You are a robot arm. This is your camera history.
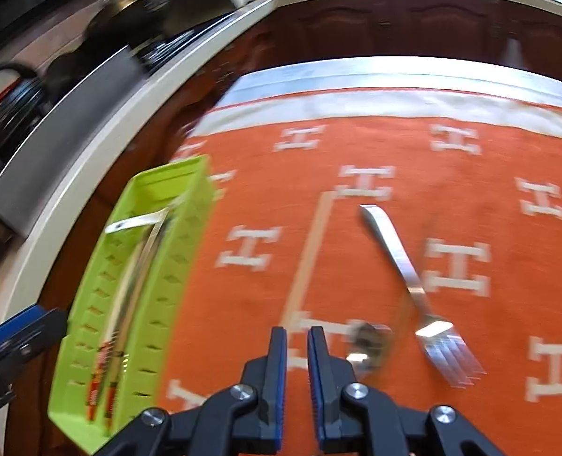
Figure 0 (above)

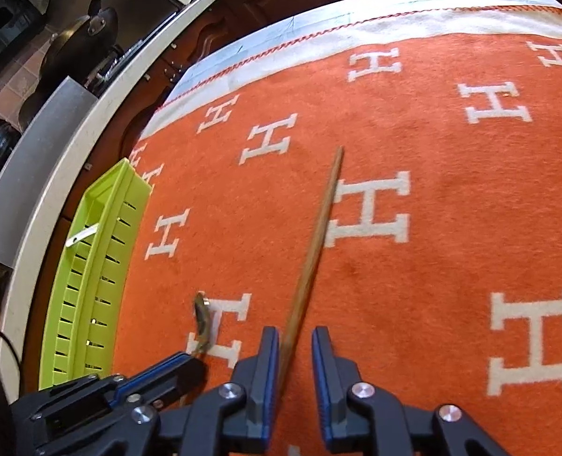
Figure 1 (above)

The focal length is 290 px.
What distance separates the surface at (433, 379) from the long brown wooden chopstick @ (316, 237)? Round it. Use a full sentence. The vector from the surface at (433, 379) to the long brown wooden chopstick @ (316, 237) has a length of 10 centimetres.
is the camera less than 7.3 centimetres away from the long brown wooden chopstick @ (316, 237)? No
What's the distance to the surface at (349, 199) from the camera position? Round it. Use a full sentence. The camera sees the surface at (349, 199) at a depth of 16 centimetres.
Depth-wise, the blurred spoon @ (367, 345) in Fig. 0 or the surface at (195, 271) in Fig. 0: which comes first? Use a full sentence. Between the blurred spoon @ (367, 345) in Fig. 0 and the surface at (195, 271) in Fig. 0, the lens is nearest to the blurred spoon @ (367, 345) in Fig. 0.
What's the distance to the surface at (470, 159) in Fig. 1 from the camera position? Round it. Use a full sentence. The depth of the surface at (470, 159) in Fig. 1 is 13 centimetres.
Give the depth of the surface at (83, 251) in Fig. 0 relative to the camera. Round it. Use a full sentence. The distance from the camera to the surface at (83, 251) in Fig. 0 comes out to 34 centimetres.
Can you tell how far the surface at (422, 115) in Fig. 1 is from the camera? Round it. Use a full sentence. From where the picture was taken, the surface at (422, 115) in Fig. 1 is about 16 centimetres away.
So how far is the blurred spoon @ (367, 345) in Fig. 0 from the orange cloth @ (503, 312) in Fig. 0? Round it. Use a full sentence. The distance separating the blurred spoon @ (367, 345) in Fig. 0 and the orange cloth @ (503, 312) in Fig. 0 is roughly 10 centimetres.
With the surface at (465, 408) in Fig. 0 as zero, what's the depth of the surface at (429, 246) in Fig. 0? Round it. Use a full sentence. Along the optical axis, the surface at (429, 246) in Fig. 0 is offset behind the surface at (465, 408) in Fig. 0 by 7 centimetres.
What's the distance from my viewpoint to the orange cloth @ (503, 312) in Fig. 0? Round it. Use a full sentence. Judging by eye, the orange cloth @ (503, 312) in Fig. 0 is 15 centimetres from the camera.
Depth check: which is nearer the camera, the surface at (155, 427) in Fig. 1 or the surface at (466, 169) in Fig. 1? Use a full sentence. Of the surface at (466, 169) in Fig. 1 and the surface at (155, 427) in Fig. 1, the one nearer the lens is the surface at (155, 427) in Fig. 1.
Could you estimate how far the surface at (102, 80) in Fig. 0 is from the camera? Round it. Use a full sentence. The camera sees the surface at (102, 80) in Fig. 0 at a depth of 36 centimetres.
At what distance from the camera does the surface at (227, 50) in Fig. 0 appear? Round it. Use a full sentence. Along the camera's viewing axis, the surface at (227, 50) in Fig. 0 is 58 centimetres out.
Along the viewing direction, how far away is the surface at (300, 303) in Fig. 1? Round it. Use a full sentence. In camera coordinates, the surface at (300, 303) in Fig. 1 has a depth of 14 centimetres.
